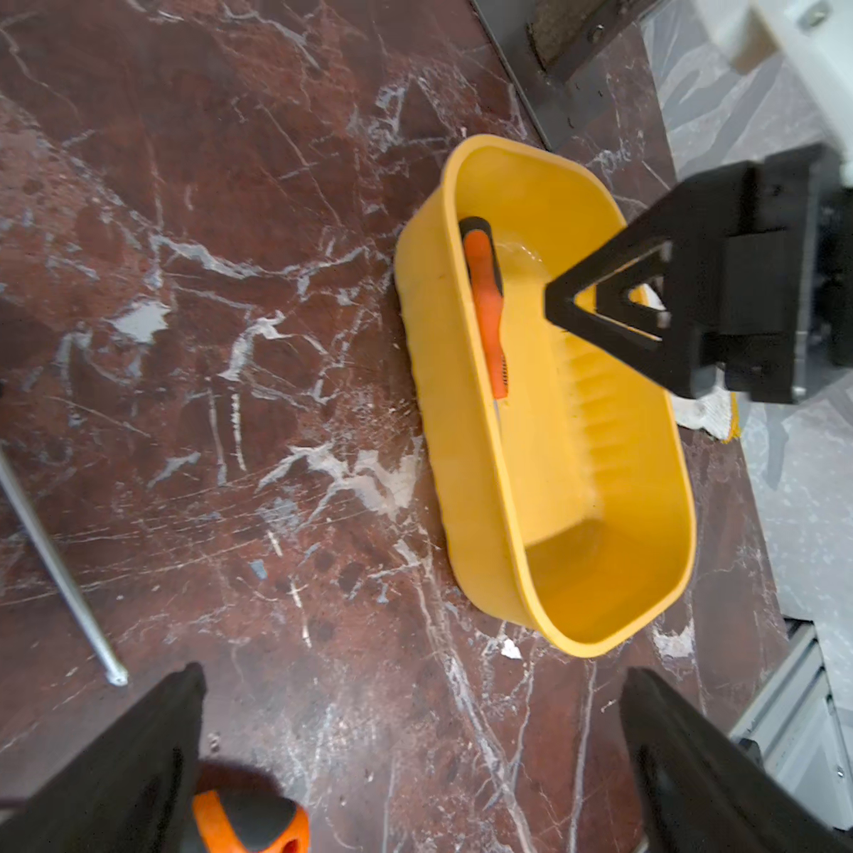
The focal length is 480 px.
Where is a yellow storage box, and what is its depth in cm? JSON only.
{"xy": [561, 484], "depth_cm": 32.9}
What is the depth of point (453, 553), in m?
0.254
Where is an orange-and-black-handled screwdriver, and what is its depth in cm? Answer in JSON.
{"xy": [475, 232], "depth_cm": 27.8}
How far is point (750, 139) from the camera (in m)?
0.545
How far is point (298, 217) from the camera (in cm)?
24.6
